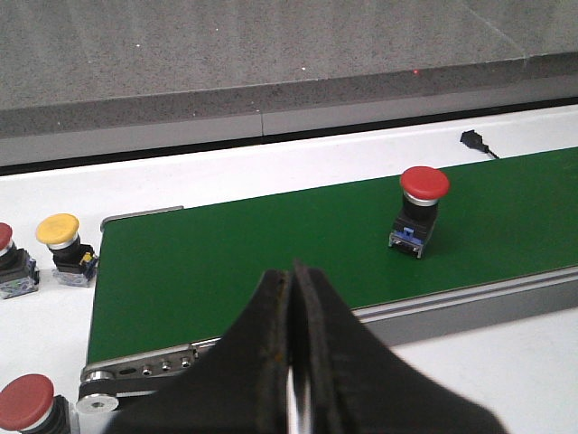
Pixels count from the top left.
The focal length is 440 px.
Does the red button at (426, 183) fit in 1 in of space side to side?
no

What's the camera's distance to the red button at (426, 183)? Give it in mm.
Roughly 347 mm.

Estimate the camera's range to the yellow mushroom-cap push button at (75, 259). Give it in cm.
Looks like 43.7 cm.

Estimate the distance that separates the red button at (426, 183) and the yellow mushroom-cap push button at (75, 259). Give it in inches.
Best guess: 13.3 in.

